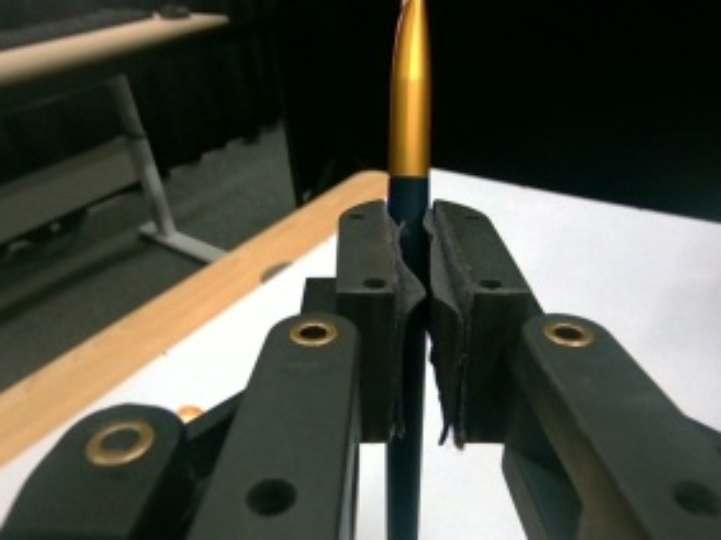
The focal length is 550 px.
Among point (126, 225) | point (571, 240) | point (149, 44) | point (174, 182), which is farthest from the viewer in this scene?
point (174, 182)

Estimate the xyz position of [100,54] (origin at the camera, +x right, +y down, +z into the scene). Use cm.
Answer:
(-52.6, -43.6, 112.9)

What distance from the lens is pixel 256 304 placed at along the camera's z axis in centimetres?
48.3

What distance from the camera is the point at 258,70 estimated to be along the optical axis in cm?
271.5

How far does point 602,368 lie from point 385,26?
1407mm

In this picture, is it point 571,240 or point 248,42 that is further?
point 248,42

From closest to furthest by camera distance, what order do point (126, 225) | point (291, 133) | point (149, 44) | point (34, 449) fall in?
point (34, 449), point (149, 44), point (291, 133), point (126, 225)

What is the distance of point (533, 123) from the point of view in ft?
3.92

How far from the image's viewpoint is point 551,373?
6.8 centimetres

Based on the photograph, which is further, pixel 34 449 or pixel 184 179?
pixel 184 179

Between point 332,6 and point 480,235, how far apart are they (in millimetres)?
1405

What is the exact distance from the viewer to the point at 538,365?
7.0 cm

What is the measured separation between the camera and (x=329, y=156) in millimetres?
1586

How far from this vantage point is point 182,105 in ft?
7.93

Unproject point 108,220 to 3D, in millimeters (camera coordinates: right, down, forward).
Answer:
(-997, -196, 2204)

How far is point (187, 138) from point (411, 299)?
258.9cm

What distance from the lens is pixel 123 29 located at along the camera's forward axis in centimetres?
140.0

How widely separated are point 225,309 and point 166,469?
0.47 meters

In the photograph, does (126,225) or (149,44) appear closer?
(149,44)

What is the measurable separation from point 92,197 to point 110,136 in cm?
20.9

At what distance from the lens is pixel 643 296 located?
444 mm

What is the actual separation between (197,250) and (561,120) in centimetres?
123.4

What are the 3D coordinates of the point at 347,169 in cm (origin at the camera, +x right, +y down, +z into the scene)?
(-3.6, -28.8, 159.1)
